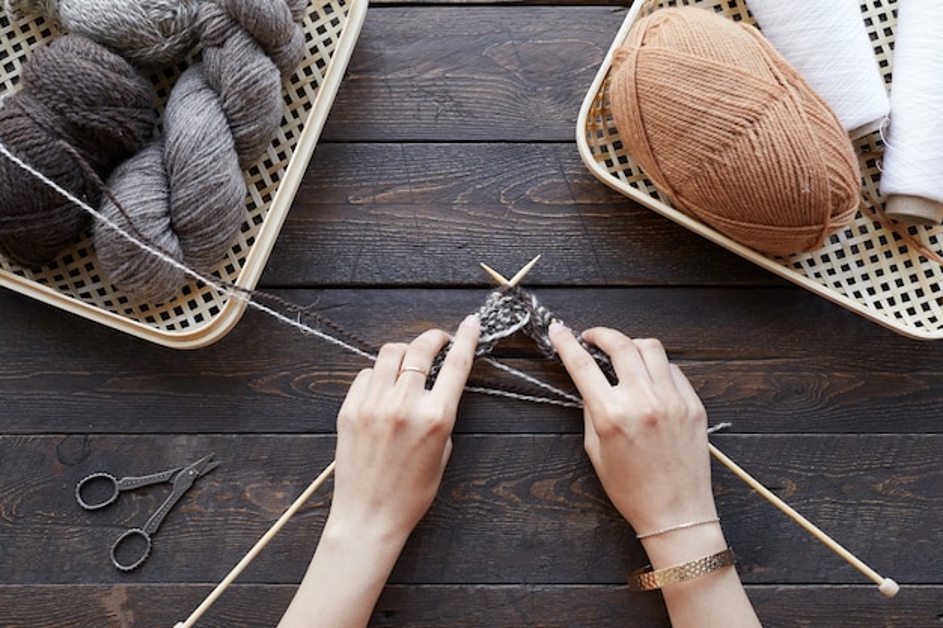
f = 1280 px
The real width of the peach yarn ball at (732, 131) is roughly 10.8 cm.
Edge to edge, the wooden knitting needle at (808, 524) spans 0.6 cm.
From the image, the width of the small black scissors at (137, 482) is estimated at 5.3 cm.
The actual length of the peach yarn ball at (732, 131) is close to 17.4 cm.
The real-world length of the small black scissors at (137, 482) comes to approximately 9.3 cm.
